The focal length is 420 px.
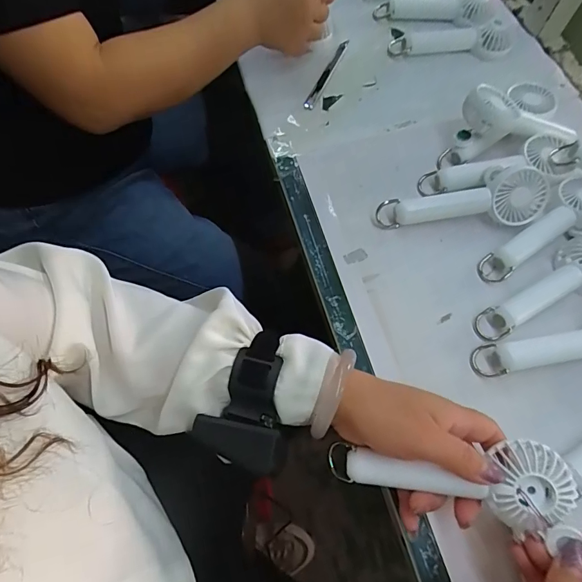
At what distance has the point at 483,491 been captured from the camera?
0.28m

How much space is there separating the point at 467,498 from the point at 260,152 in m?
0.66

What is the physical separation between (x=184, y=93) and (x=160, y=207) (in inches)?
9.78

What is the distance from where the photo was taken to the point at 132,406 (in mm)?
341

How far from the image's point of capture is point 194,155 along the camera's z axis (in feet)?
2.50

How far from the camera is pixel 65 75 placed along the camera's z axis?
377 mm

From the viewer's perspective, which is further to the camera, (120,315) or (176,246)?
(176,246)

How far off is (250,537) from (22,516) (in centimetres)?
40.0

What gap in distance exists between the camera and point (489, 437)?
0.989 feet

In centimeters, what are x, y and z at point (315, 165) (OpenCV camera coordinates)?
(2.8, -14.1, 46.5)

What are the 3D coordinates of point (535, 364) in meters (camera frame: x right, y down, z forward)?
(0.214, 0.064, 0.363)

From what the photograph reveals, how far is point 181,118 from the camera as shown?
711mm

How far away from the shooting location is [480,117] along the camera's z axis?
427mm

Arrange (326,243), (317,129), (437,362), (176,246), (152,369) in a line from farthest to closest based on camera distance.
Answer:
(176,246) → (317,129) → (326,243) → (437,362) → (152,369)

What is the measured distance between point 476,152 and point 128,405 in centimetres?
43.7

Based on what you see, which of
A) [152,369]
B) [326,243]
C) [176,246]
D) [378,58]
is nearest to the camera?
[152,369]

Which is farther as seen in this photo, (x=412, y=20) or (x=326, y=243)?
(x=412, y=20)

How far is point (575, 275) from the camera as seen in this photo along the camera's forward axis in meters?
0.39

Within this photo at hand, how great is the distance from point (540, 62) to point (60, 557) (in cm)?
70.8

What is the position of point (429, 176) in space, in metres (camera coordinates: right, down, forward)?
(0.152, -0.125, 0.454)

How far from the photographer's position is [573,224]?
41.9cm

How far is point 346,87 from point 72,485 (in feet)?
1.66

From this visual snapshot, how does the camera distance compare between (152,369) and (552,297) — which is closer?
(152,369)
